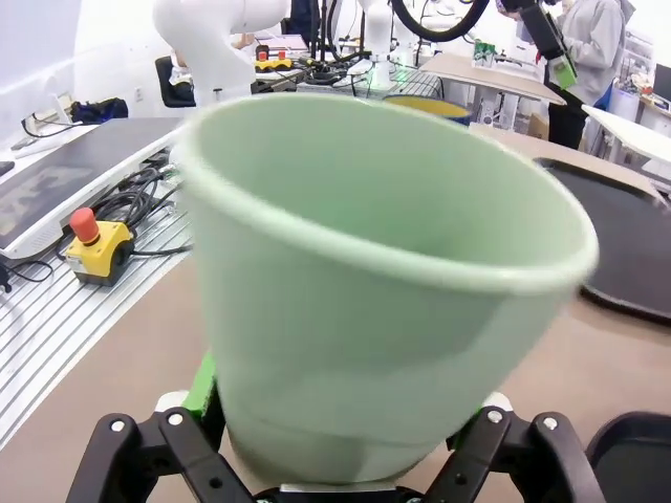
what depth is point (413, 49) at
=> Roughly 2.636 m from the viewpoint.
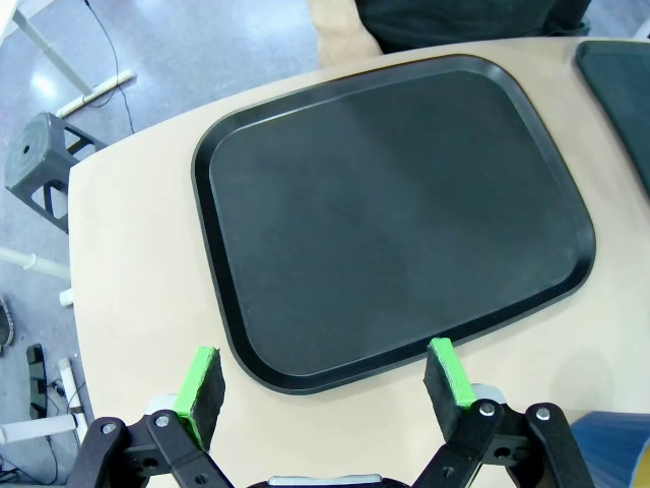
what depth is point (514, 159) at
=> Roughly 0.315 m from the viewpoint.
